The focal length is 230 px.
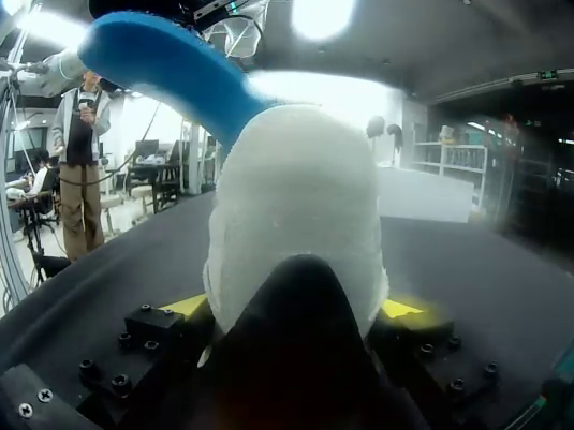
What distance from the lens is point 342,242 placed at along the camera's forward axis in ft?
0.24

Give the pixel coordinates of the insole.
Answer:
[166,60]

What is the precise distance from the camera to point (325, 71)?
3952 millimetres

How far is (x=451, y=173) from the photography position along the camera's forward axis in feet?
10.38

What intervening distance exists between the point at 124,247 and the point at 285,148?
24.8 centimetres

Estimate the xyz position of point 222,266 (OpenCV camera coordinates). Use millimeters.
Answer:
(-22, 18, 74)

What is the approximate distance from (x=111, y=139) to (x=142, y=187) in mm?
3057

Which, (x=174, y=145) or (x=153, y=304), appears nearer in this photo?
(x=153, y=304)

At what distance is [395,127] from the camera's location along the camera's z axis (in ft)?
13.98

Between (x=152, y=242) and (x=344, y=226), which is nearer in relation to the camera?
(x=344, y=226)

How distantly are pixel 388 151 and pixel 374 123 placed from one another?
2.259 feet

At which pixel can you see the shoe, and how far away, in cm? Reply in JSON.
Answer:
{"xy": [294, 215], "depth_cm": 7.2}

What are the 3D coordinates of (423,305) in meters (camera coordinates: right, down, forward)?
(0.114, 0.075, 0.154)

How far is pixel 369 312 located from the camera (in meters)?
0.08

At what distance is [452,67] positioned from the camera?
2.60 meters

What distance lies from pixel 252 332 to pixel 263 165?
0.172 ft

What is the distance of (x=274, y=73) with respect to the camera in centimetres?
398.7

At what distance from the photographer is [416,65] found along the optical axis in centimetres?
323.4

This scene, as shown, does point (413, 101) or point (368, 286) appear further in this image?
point (413, 101)
